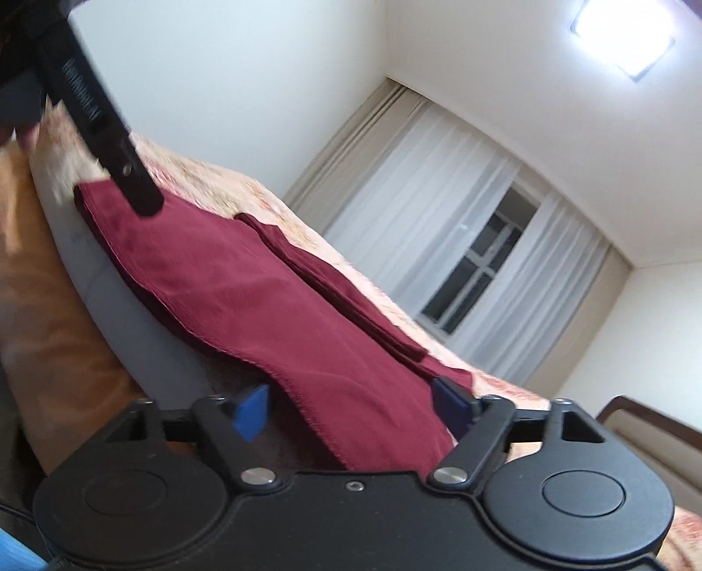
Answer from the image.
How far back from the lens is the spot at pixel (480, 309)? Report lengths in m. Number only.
2.854
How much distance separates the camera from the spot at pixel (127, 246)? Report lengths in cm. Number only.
18.4
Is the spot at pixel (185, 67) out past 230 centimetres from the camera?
no
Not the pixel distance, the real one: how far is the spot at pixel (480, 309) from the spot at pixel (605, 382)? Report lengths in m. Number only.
1.347
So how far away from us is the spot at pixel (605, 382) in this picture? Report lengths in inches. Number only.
79.3
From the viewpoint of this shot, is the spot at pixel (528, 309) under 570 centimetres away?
yes
